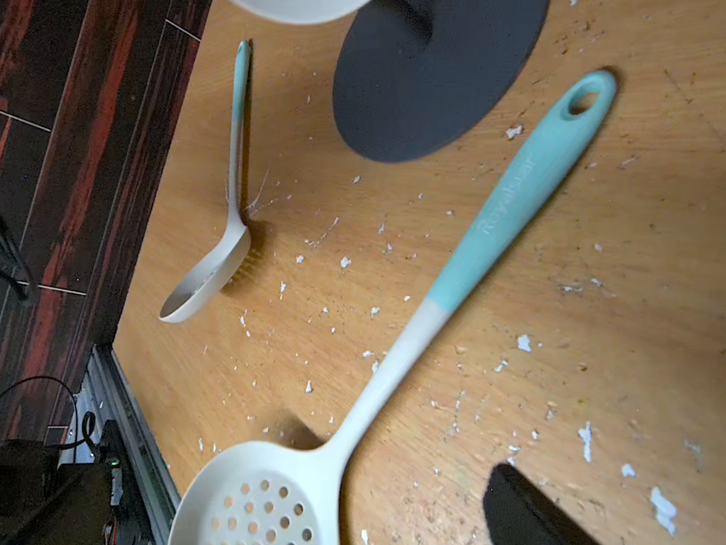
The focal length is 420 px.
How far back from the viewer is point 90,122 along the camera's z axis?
0.593 m

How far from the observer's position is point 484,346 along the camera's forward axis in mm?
203

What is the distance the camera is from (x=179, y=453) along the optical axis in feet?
1.254

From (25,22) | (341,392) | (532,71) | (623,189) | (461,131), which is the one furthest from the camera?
(25,22)

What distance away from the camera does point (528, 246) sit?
0.199m

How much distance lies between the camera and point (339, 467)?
0.238m

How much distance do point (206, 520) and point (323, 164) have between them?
0.235 metres

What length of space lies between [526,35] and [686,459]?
0.171 m

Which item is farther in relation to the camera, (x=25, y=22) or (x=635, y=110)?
(x=25, y=22)

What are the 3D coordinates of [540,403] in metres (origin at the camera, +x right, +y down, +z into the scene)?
(0.066, 0.047, 0.183)

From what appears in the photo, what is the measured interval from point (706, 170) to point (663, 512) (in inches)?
4.09

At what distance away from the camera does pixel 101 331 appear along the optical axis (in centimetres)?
68.3

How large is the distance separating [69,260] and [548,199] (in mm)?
707

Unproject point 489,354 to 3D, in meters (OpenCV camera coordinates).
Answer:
(0.053, 0.033, 0.200)

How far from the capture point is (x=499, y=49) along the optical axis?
222mm

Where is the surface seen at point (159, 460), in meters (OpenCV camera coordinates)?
(-0.211, 0.181, 0.408)

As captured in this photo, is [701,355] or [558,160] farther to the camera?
[558,160]

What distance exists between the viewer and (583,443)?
171 mm

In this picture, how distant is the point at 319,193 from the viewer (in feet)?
1.008

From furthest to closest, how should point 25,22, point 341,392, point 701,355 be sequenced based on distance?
point 25,22 > point 341,392 > point 701,355

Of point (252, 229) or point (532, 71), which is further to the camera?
point (252, 229)

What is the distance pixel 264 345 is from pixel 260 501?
0.102 m

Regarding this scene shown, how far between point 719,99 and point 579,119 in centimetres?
3.9
